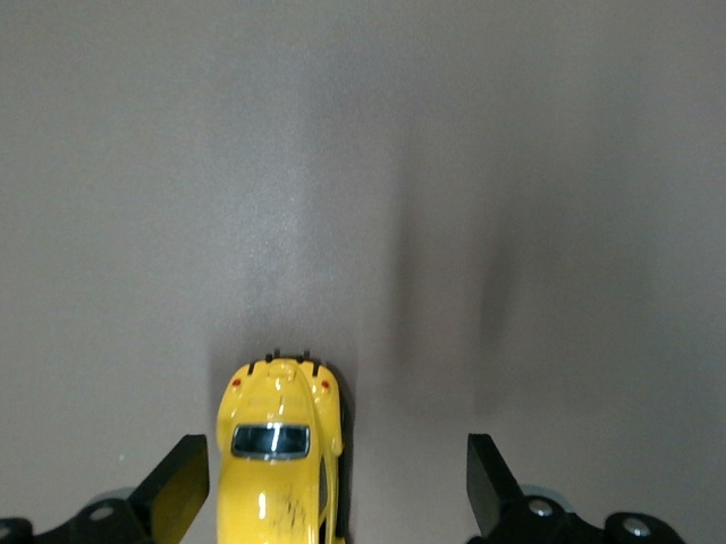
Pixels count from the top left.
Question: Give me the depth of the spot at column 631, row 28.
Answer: 158 mm

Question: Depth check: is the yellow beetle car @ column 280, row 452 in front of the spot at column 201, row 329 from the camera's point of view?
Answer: Yes

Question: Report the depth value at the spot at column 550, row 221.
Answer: 166 mm

